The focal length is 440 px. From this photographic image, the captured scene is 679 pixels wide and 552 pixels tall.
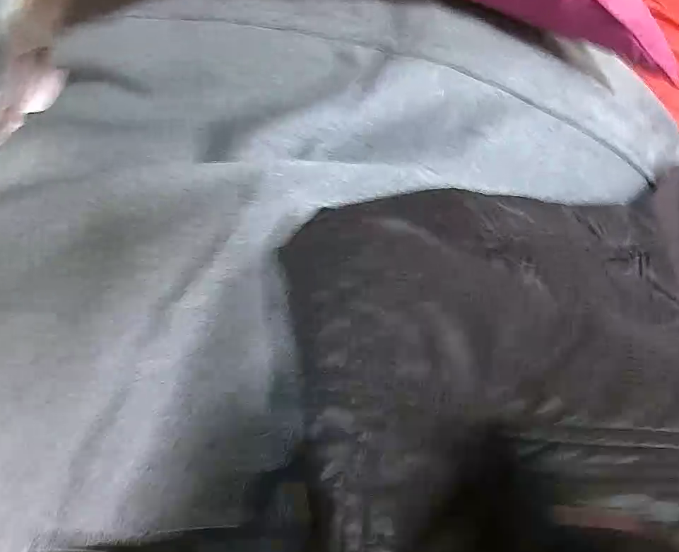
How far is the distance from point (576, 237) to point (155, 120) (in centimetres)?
24.2

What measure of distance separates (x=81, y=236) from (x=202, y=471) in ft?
0.40

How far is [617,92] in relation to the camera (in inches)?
10.59

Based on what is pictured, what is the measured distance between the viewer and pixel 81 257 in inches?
6.63

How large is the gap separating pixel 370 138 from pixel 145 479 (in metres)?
0.18

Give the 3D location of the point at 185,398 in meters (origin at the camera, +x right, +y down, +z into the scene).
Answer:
(-0.054, 0.041, 0.139)

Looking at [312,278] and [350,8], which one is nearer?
[312,278]

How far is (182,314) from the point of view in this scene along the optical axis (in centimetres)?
15.9

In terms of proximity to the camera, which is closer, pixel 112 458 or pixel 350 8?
pixel 112 458

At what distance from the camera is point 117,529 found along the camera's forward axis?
10.8 cm

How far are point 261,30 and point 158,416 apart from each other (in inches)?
7.74

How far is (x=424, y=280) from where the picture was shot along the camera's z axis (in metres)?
0.13

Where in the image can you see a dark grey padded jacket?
(571, 376)

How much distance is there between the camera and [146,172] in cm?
20.1

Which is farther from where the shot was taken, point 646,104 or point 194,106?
point 646,104

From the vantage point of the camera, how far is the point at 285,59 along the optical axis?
0.21 metres

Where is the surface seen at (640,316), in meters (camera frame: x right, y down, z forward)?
(0.145, 0.017, 0.174)

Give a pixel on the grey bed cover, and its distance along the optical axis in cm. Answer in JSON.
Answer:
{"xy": [64, 348], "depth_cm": 14.2}

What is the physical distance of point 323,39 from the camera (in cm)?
21.3
